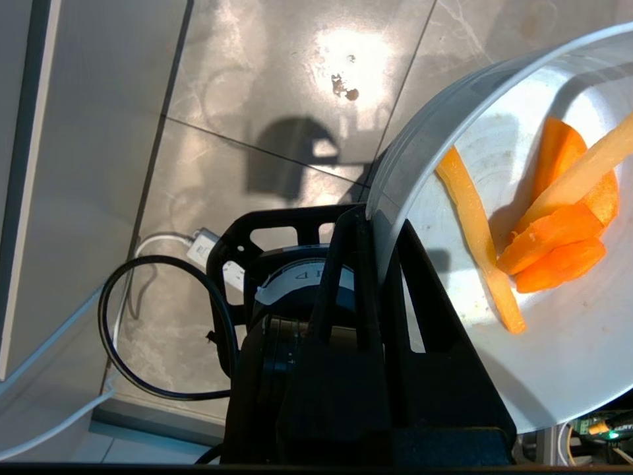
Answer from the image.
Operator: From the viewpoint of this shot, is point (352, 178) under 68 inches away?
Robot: Yes
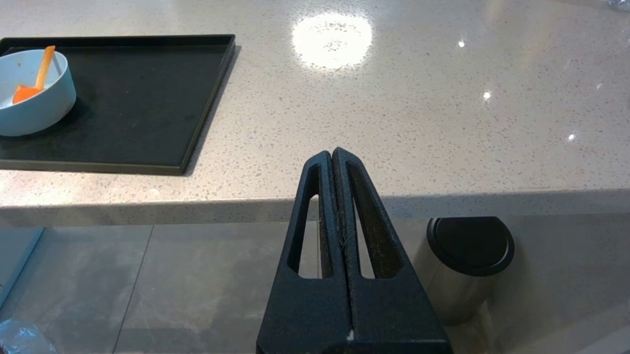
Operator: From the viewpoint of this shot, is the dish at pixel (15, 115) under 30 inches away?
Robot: Yes
